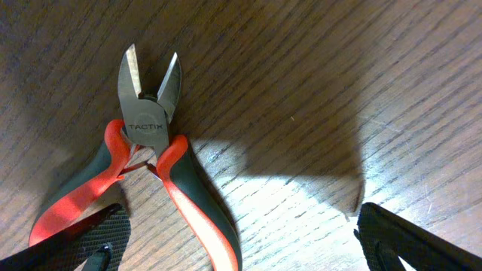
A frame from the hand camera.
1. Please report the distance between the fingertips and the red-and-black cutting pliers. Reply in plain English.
Something like 0.054 meters.
